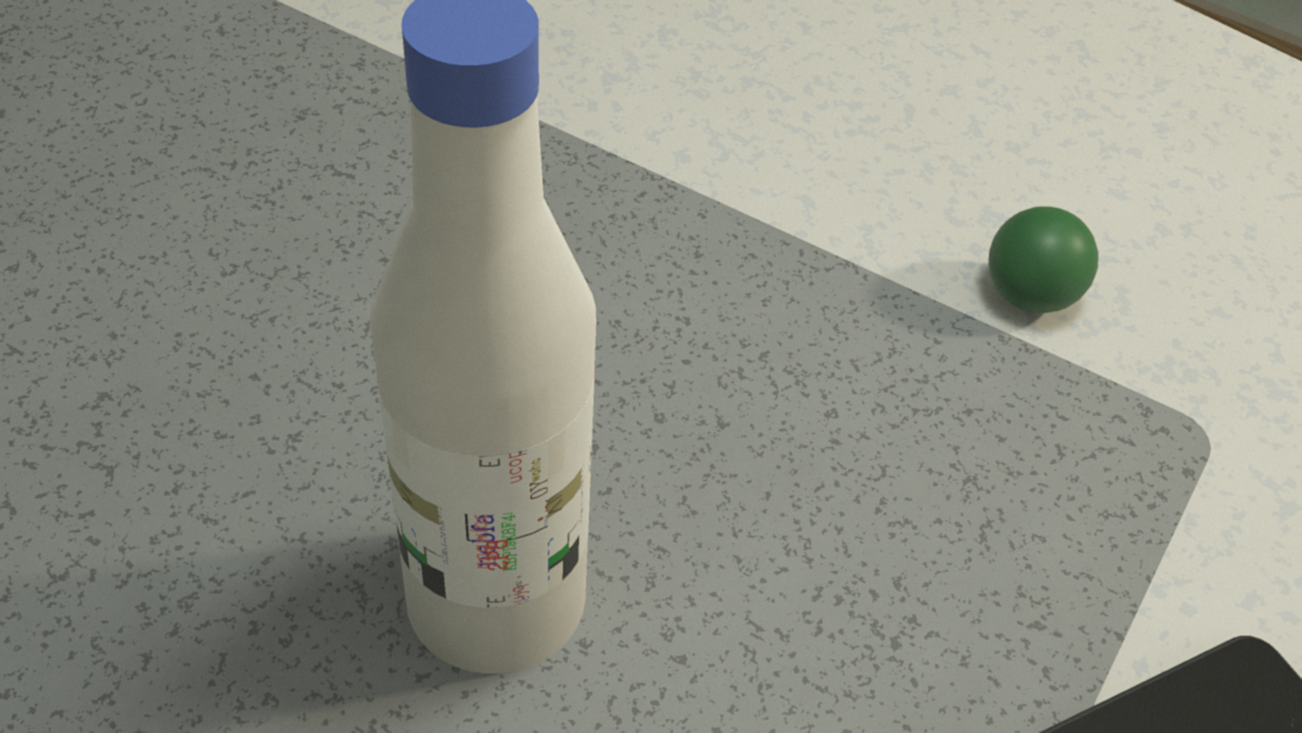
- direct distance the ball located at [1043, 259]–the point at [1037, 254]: 0.3 centimetres
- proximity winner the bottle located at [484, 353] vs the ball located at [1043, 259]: The bottle
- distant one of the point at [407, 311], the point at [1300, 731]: The point at [1300, 731]
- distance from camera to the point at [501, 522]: 41.3 centimetres
